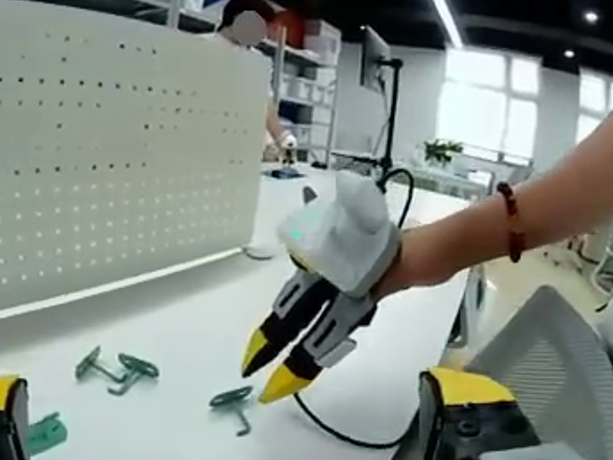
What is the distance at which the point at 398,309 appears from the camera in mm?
580

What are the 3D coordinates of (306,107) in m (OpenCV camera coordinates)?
(0.038, -1.536, 4.588)

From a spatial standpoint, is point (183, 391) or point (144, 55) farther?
point (144, 55)

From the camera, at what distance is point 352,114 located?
17.941 feet

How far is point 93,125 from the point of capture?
0.380 metres

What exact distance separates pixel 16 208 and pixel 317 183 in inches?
53.16

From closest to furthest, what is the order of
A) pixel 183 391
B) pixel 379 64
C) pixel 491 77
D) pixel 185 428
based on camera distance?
pixel 185 428 < pixel 183 391 < pixel 379 64 < pixel 491 77

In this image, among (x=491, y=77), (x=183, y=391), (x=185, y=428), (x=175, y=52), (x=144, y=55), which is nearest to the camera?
(x=185, y=428)

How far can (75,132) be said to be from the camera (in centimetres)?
36.2

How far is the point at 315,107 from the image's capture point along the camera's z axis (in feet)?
15.487

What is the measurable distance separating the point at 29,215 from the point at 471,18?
559.4cm

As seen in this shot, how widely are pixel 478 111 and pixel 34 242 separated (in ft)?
19.698

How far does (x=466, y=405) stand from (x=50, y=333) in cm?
42.1

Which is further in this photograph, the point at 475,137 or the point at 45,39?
the point at 475,137

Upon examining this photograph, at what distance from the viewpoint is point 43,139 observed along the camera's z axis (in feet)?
1.080

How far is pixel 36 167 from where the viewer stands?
1.086 feet

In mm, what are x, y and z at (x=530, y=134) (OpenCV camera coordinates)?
(3586, -1356, 4976)

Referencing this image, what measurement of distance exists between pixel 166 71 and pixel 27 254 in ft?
0.993

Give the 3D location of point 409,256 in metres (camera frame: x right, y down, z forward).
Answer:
(0.083, 0.022, 0.293)

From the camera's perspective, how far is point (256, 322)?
48.1 centimetres

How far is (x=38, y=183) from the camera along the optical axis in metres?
0.339

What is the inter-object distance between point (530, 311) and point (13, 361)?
51.3 centimetres

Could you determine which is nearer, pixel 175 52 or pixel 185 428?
pixel 185 428
